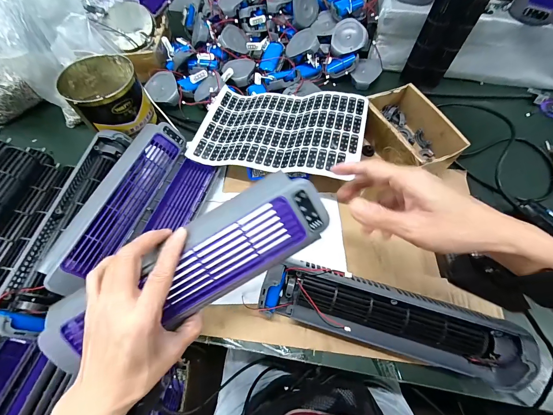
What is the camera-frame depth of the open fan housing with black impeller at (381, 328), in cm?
33.3
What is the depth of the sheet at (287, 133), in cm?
47.8
